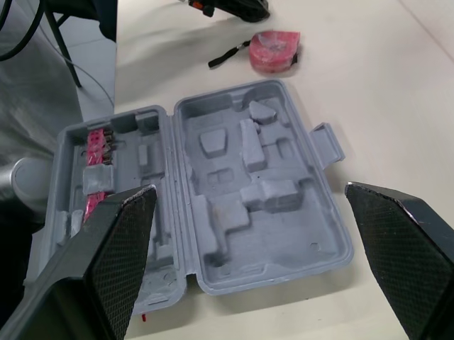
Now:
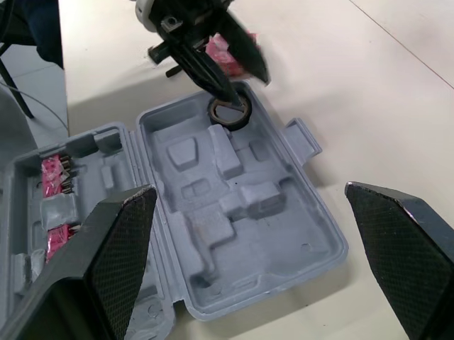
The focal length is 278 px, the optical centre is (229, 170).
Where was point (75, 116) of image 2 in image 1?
[121, 94]
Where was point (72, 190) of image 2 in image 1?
[111, 162]
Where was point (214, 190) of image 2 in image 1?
[237, 180]
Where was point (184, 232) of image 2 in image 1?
[204, 214]
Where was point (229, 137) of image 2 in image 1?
[258, 133]
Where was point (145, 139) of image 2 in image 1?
[181, 125]
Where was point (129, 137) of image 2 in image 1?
[166, 120]
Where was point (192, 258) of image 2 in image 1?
[208, 239]
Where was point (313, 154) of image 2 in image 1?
[336, 159]
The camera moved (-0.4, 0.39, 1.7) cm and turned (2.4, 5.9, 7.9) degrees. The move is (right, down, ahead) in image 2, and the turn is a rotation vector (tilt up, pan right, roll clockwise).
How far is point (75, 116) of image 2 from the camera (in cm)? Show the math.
Same point in image 1: (121, 94)
Lens distortion: small
Corrected for the turn = (121, 94) rotated by (-2.4, -5.9, -7.9) degrees = (79, 121)
Disparity in y = 121 - 116 = 5 px, too small to triangulate
Depth by eye ≈ 32.7 cm
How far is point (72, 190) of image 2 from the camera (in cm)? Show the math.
Same point in image 1: (111, 162)
Lens distortion: small
Corrected for the turn = (111, 162) rotated by (-2.4, -5.9, -7.9) degrees = (76, 193)
Disparity in x = 76 - 72 = 4 px, too small to triangulate
Depth by eye ≈ 26.0 cm
